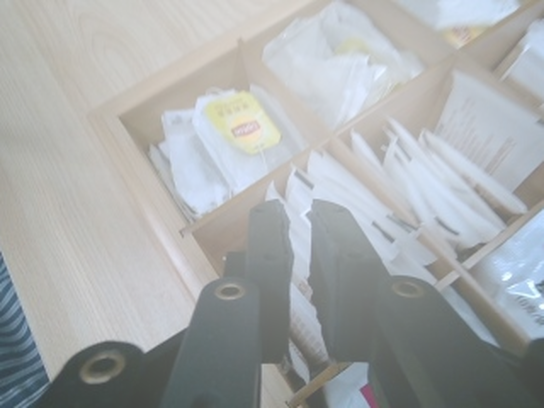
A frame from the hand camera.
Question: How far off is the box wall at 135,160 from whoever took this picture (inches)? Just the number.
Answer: 6.1

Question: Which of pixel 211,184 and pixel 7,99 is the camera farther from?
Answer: pixel 7,99

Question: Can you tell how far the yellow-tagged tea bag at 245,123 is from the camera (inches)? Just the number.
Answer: 6.8

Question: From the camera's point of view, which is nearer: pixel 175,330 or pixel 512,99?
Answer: pixel 512,99

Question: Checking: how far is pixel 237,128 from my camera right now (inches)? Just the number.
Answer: 6.7

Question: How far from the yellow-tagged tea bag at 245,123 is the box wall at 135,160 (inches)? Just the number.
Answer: 2.1

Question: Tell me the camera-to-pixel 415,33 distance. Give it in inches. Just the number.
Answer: 6.8

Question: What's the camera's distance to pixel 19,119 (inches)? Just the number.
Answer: 10.5

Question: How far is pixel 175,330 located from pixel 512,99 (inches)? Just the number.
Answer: 7.5

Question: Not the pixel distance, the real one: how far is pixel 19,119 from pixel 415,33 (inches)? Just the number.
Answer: 10.6

